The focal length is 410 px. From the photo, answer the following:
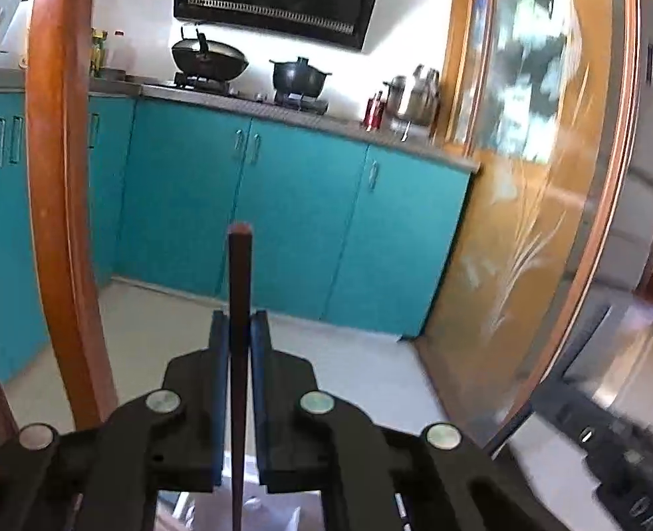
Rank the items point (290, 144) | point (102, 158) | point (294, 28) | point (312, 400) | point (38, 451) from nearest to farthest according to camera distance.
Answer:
point (38, 451) < point (312, 400) < point (102, 158) < point (290, 144) < point (294, 28)

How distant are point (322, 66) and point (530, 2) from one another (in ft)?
3.304

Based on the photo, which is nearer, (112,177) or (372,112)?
(112,177)

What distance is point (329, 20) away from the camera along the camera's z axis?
1.598 meters

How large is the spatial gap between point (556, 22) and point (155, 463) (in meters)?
1.440

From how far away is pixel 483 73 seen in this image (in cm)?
151.7

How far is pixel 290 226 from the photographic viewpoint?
4.858ft

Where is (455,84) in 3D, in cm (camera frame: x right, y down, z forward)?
(67.0, -85.4, 180.3)

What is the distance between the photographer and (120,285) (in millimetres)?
1474

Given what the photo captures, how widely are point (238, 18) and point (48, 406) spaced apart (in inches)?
66.77

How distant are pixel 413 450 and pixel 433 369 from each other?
154.6 centimetres

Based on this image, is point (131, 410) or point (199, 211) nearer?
point (131, 410)

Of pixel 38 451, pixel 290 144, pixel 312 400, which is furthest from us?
pixel 290 144

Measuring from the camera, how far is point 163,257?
1.470 m

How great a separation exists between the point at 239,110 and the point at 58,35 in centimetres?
122.4

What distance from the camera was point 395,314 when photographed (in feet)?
5.470

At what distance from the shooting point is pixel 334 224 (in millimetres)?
1496

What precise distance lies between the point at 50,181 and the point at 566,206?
1.119m

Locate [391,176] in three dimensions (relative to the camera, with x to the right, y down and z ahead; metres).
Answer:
(0.242, -0.315, 1.454)

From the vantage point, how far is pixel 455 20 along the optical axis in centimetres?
172.7

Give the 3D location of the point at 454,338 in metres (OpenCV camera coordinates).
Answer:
(0.478, 0.270, 1.442)

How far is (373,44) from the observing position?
1745mm

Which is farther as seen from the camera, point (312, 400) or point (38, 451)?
point (312, 400)
